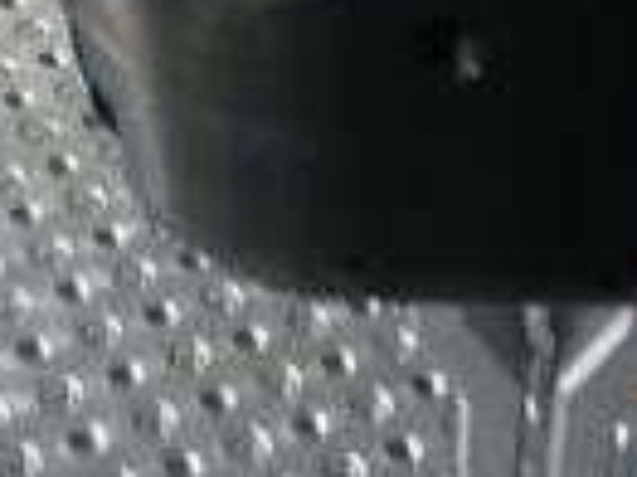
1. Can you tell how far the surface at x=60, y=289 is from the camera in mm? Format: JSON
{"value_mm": 329}
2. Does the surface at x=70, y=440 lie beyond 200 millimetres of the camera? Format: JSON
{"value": true}
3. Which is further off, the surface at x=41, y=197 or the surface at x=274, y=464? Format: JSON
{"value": "surface at x=41, y=197"}
